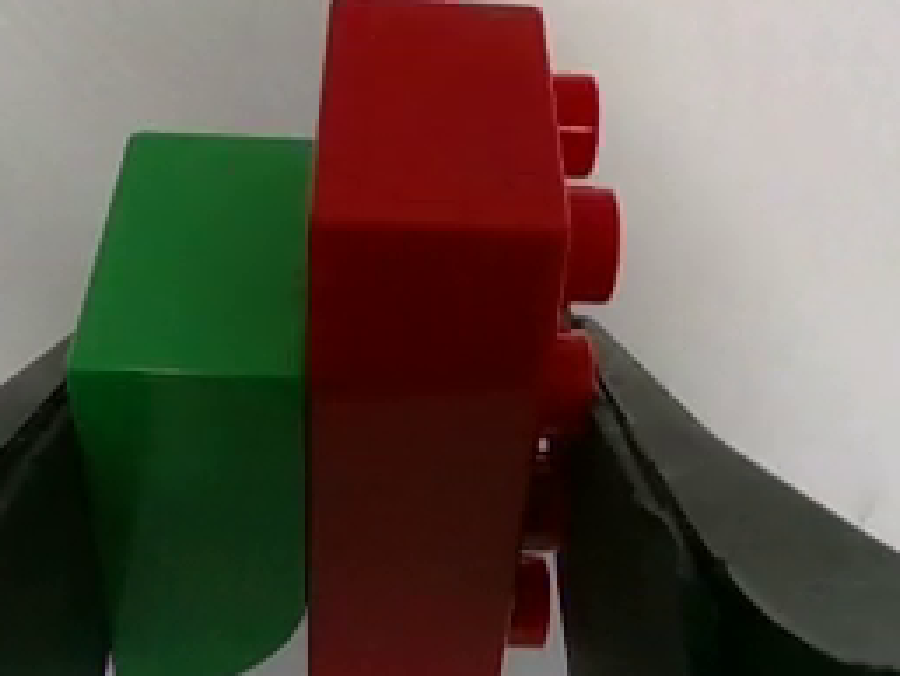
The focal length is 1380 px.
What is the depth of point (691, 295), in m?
0.218
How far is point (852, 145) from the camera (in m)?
0.210
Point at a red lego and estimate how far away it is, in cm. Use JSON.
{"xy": [453, 243], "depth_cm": 10.4}
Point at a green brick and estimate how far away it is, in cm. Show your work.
Pixel: (187, 404)
Opposite edges: (71, 411), (302, 415)
Apparent size = √((302 − 71)² + (415 − 411)²) = 231 px
True size ≈ 1.9 cm
Depth = focal length × true size / apparent size = 1380 × 1.9 / 231 = 11.4 cm
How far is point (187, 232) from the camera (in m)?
0.125
